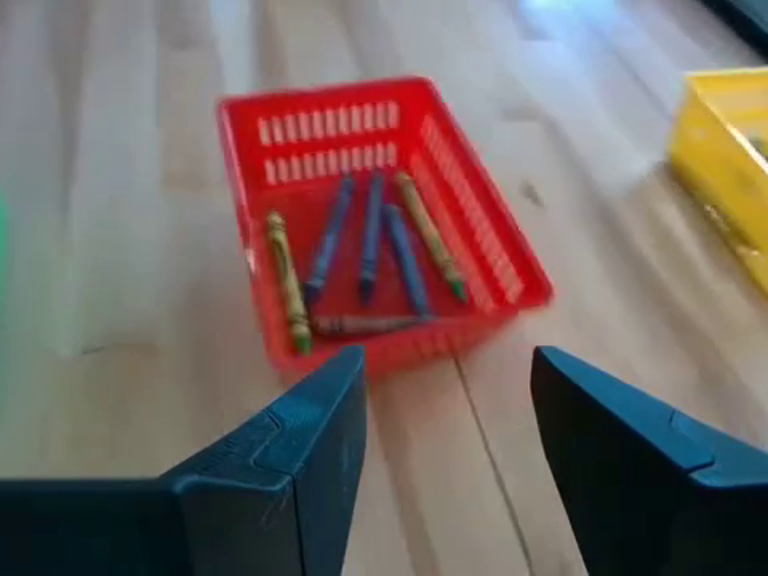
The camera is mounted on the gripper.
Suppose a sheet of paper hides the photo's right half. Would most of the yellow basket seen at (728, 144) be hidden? yes
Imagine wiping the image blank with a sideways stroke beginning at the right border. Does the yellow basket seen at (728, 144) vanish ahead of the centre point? yes
